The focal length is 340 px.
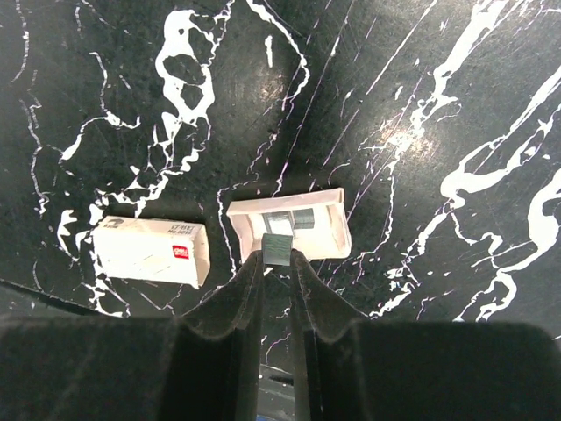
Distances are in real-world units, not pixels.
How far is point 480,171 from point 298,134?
0.08 meters

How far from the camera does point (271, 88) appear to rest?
0.14m

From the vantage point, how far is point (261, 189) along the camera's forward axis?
0.542 feet

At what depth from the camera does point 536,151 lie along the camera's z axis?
138mm

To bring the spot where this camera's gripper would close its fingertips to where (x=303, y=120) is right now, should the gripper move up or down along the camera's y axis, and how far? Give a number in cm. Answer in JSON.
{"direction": "up", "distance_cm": 5.9}

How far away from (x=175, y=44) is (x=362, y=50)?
72 mm

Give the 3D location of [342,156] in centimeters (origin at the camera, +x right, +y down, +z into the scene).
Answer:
(2.7, -2.5, 15.1)

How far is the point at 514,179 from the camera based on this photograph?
0.15 m

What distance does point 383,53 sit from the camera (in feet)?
0.41

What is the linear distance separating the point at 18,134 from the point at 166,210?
78 millimetres

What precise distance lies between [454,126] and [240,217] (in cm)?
10.0

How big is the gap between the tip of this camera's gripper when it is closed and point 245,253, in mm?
27

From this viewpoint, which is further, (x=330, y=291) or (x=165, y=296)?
(x=165, y=296)

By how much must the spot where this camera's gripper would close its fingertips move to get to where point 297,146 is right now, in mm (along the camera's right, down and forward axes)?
(9, -49, 2)

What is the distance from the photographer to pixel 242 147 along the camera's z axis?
0.506ft

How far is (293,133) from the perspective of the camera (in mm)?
148

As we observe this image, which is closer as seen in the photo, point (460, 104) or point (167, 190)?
point (460, 104)

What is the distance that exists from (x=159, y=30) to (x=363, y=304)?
17.0cm

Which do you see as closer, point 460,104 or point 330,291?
point 330,291

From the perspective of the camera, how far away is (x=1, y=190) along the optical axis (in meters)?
0.19

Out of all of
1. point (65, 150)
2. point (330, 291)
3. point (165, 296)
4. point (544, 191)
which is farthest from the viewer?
point (165, 296)

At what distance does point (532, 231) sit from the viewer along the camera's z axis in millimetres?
159

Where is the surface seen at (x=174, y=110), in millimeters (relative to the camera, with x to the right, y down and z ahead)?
(-46, -45, 149)

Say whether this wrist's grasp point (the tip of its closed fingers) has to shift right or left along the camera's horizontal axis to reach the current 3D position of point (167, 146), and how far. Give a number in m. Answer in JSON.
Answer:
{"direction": "left", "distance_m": 0.051}

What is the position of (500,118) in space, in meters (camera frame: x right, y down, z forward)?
(0.086, -0.037, 0.133)

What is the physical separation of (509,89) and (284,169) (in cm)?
9.3

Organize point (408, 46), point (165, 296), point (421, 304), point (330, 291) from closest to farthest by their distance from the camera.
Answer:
point (330, 291) → point (408, 46) → point (421, 304) → point (165, 296)
